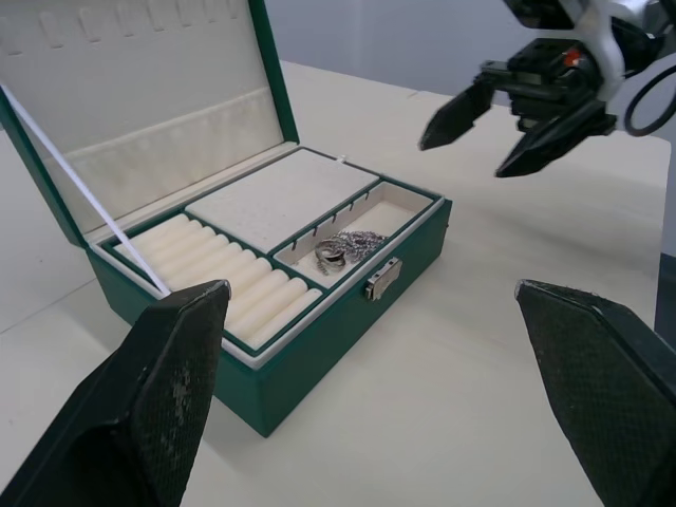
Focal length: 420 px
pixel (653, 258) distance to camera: 373 mm
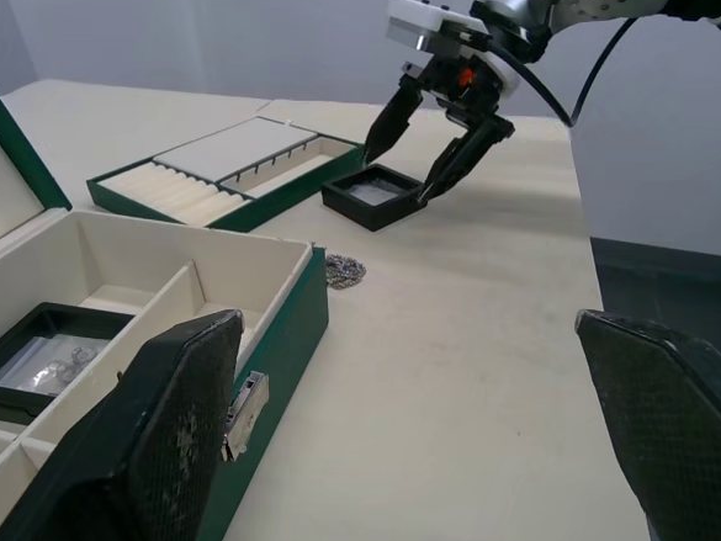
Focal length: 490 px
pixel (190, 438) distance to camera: 71 mm
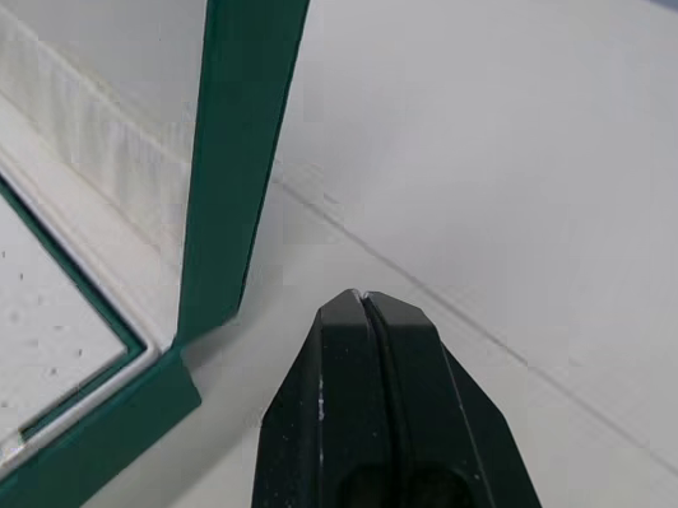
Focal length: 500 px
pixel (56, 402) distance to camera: 149 mm
